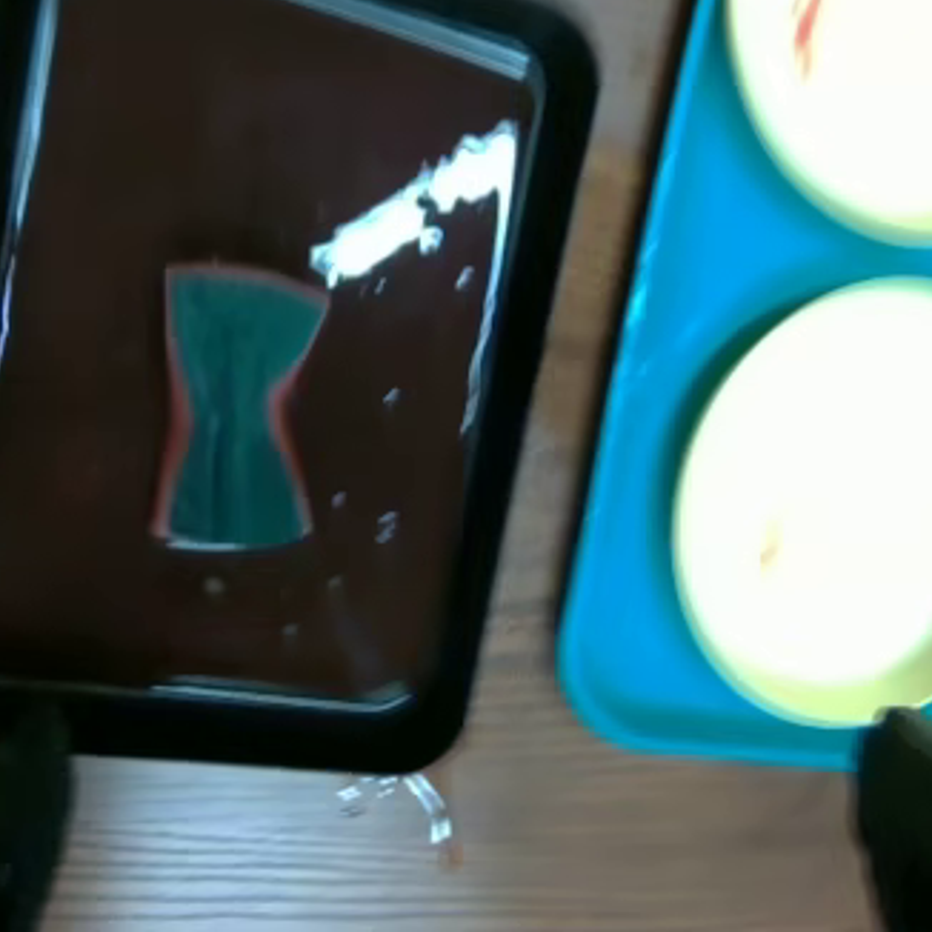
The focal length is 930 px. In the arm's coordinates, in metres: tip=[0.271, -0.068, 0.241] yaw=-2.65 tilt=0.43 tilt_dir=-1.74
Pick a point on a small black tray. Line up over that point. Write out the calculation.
Small black tray: pixel (130, 721)
Where the gripper would land: (271, 429)
Offset right in the image ≈ -0.050 m
Offset up in the image ≈ -0.102 m
Image right, in the arm's axes = (cos(yaw), sin(yaw)) = (cos(-2.65), sin(-2.65)) = (-0.882, -0.472)
Image up, in the arm's axes = (-sin(yaw), cos(yaw)) = (0.472, -0.882)
Move = offset right * image right + offset up * image up = -0.050 * (-0.882, -0.472) + (-0.102) * (0.472, -0.882) = (-0.004, 0.114) m
New position = tip + move = (0.271, -0.068) + (-0.004, 0.114) = (0.267, 0.046) m
Distance to move = sqrt((-0.004)^2 + 0.114^2) = 0.114 m
Lined up before moving (within 0.02 m)? 0.114 >= 0.02, so no
